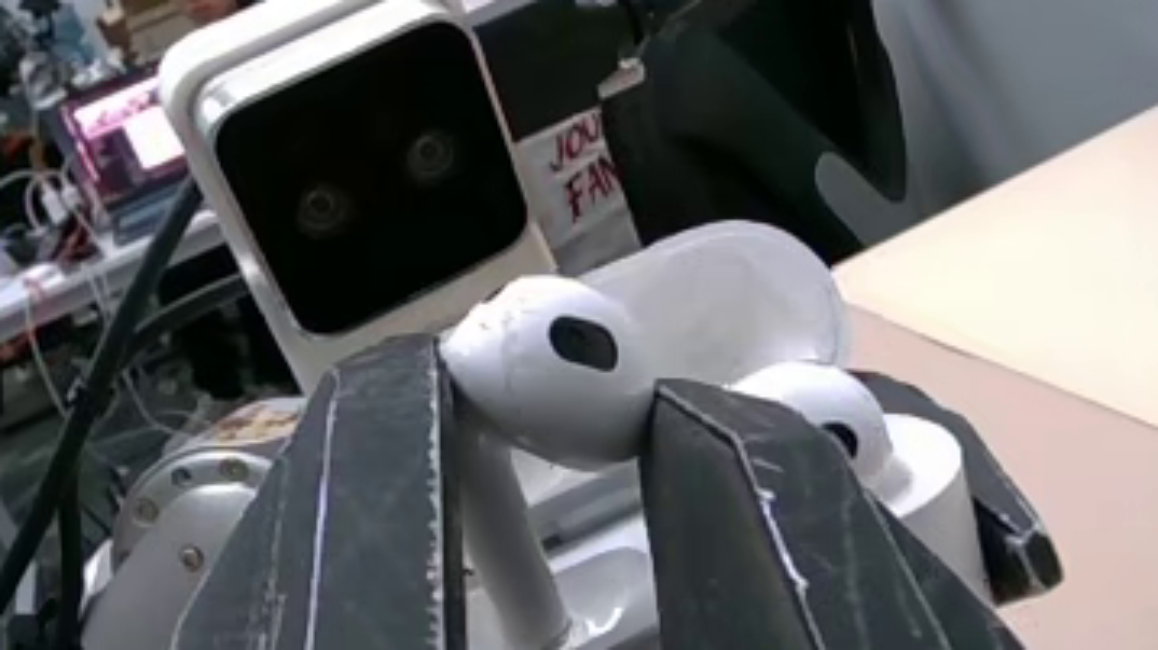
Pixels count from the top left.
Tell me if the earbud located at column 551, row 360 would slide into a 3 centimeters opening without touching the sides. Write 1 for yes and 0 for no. 1
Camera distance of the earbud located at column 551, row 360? 9.6 centimeters.
